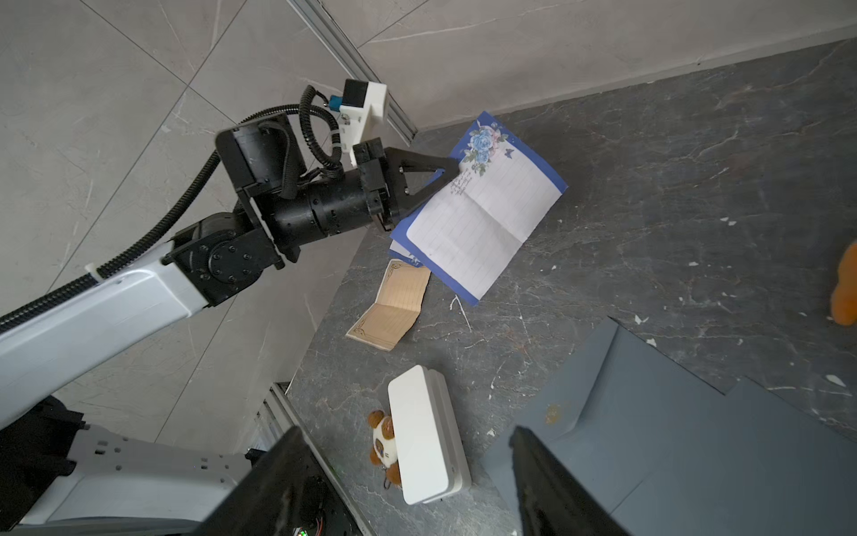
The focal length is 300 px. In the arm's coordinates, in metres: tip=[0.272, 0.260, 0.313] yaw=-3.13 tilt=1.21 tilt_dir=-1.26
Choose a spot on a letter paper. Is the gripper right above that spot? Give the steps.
Letter paper: at (483, 218)
Going straight down, the gripper lands at: (606, 487)
Error right in the picture ~ -0.015 m
Error up in the picture ~ 0.213 m
Picture right, in the arm's axes = (cos(yaw), sin(yaw)) = (cos(-3.13), sin(-3.13)) = (-1.000, -0.012)
Picture up, in the arm's axes = (-sin(yaw), cos(yaw)) = (0.012, -1.000)
Move = error right * picture right + error up * picture up = -0.015 * (-1.000, -0.012) + 0.213 * (0.012, -1.000) = (0.018, -0.213) m
Goal = tip + move = (0.272, 0.260) + (0.018, -0.213) = (0.290, 0.047) m
Distance to move = sqrt(0.018**2 + (-0.213)**2) = 0.214 m
Lined up (within 0.02 m)? 0.214 >= 0.02, so no
